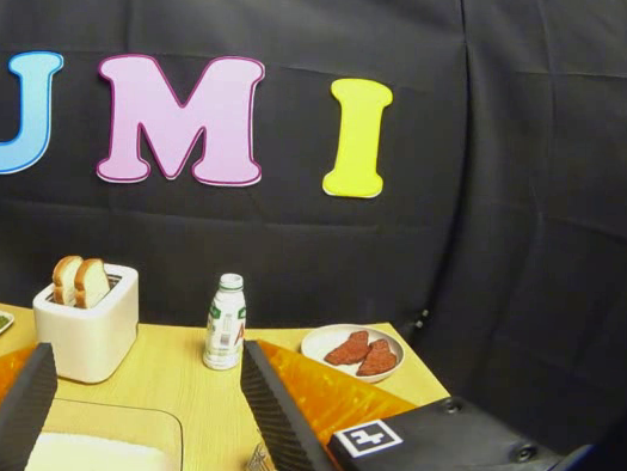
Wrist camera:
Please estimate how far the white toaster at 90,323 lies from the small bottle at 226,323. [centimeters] 22.6 cm
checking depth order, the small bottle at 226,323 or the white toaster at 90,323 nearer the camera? the white toaster
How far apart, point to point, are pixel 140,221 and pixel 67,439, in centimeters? 55.2 cm
